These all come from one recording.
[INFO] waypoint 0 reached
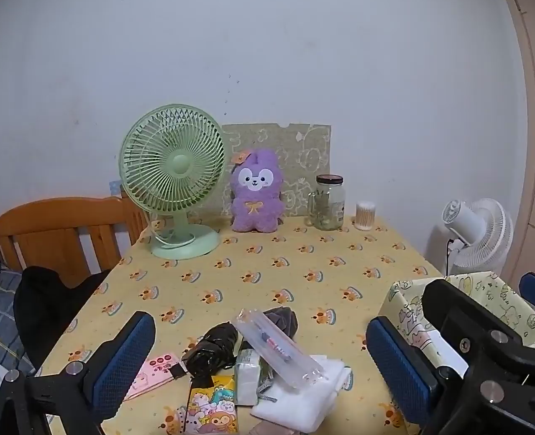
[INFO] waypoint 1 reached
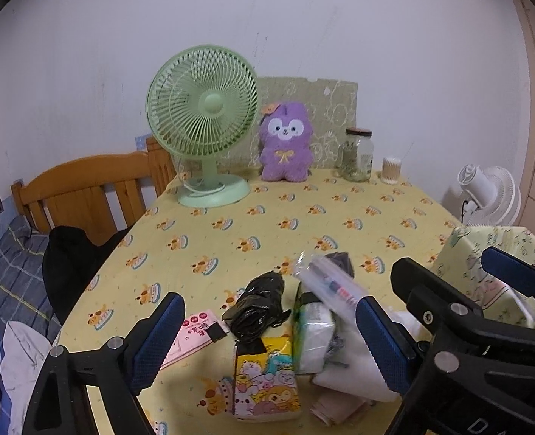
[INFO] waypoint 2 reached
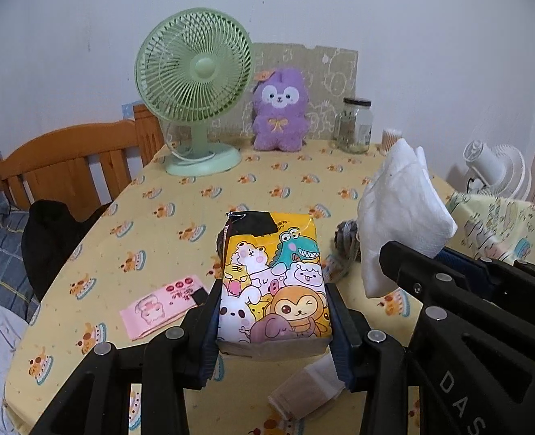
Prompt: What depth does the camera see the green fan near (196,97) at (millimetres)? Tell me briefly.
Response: 371 mm from the camera.

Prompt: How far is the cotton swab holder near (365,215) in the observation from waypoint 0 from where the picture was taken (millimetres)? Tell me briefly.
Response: 670 mm or so.

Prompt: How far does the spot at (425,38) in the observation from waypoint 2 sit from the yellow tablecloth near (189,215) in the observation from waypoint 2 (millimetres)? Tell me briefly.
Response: Somewhere around 828 mm.

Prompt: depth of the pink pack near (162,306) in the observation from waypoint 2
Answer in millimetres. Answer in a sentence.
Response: The camera is 210 mm from the pink pack near (162,306) in the observation from waypoint 2.

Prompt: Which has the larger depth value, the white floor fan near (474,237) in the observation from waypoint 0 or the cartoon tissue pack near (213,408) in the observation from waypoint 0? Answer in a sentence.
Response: The white floor fan is farther.

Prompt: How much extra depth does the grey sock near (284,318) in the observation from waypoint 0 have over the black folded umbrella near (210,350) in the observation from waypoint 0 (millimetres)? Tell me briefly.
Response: Approximately 50 mm.

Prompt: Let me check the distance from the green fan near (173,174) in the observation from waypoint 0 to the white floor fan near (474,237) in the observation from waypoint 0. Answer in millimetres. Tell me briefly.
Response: Somewhere around 885 mm.

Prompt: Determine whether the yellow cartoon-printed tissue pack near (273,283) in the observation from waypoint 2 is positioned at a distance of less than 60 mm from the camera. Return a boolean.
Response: false

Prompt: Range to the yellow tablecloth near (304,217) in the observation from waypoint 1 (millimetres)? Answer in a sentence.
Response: I'd estimate 426 mm.

